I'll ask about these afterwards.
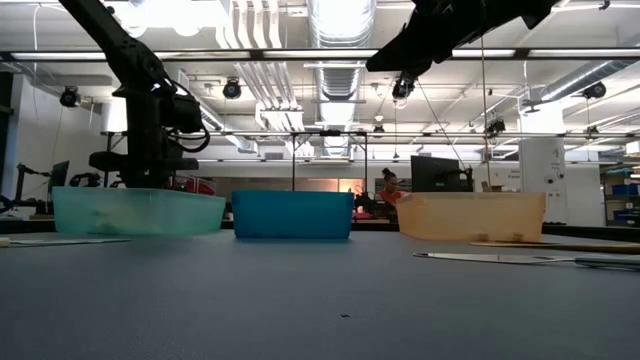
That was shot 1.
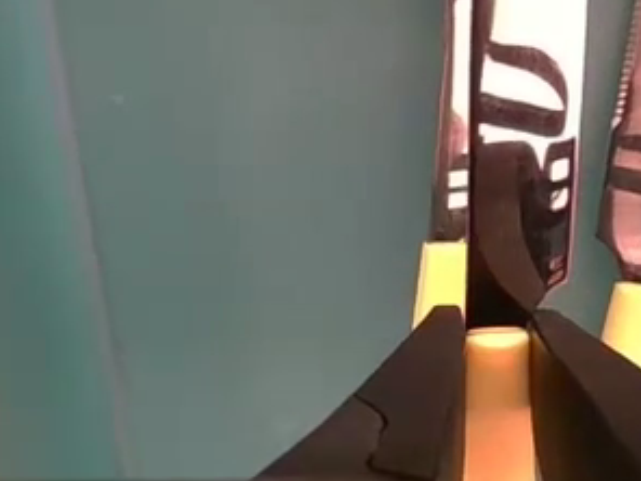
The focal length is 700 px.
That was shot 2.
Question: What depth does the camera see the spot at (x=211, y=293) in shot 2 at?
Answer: ~153 mm.

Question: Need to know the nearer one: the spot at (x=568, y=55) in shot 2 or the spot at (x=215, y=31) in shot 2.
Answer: The spot at (x=568, y=55) in shot 2.

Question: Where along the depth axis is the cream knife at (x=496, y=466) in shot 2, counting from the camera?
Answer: ~102 mm.

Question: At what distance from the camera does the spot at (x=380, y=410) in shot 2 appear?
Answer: ~72 mm.

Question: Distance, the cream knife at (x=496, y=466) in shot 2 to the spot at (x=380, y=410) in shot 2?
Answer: ~40 mm.

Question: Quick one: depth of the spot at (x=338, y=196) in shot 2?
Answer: ~144 mm.

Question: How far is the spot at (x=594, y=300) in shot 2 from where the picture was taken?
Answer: ~138 mm.

